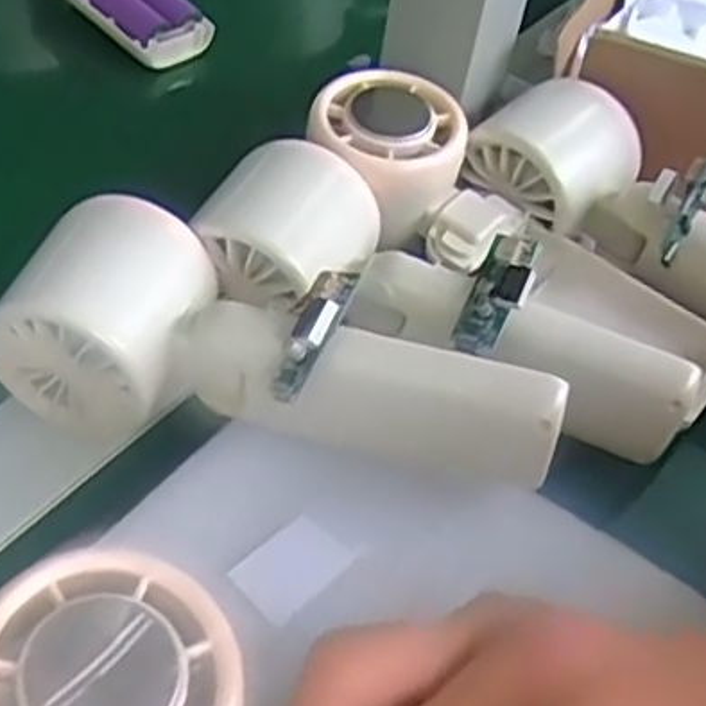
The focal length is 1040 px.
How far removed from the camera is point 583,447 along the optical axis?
0.338 meters

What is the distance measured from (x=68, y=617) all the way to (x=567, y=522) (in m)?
0.158

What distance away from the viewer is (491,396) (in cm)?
28.4

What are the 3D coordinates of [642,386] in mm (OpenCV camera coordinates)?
(86, 10, 317)

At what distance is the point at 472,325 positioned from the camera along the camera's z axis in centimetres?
31.4

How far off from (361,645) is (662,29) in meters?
0.349

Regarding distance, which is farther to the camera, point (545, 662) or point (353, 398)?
point (353, 398)

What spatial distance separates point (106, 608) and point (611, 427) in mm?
176

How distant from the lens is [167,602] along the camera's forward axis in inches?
8.58

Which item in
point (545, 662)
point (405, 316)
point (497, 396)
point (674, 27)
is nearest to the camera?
point (545, 662)

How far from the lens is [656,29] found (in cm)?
46.2

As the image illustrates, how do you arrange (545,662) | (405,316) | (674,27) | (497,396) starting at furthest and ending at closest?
(674,27), (405,316), (497,396), (545,662)

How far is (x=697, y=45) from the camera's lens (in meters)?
0.471

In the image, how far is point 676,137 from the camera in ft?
1.341

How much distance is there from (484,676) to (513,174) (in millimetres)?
219

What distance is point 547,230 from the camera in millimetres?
379

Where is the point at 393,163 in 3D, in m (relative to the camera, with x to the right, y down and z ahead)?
(0.014, -0.064, 0.351)

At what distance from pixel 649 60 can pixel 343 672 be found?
10.55 inches

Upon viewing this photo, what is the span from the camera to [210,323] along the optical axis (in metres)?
0.299

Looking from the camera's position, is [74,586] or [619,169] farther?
[619,169]

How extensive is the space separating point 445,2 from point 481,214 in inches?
3.46

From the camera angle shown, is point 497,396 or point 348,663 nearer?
point 348,663

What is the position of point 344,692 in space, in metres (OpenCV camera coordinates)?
(-0.002, 0.068, 0.211)
